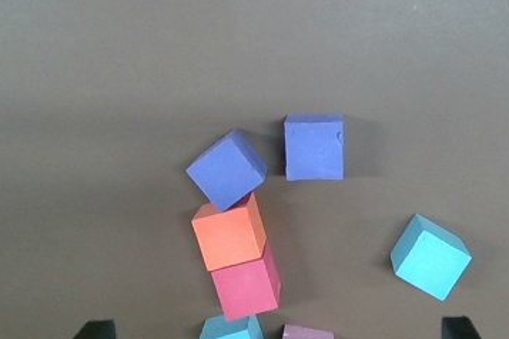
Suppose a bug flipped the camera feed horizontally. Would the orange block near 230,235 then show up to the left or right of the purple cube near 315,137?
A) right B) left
A)
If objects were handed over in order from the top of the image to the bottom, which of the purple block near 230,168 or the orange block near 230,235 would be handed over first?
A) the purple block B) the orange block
A)
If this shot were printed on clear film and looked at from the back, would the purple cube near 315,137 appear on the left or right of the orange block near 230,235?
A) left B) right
A)
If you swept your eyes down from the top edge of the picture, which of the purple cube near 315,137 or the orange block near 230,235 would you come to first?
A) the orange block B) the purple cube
B)
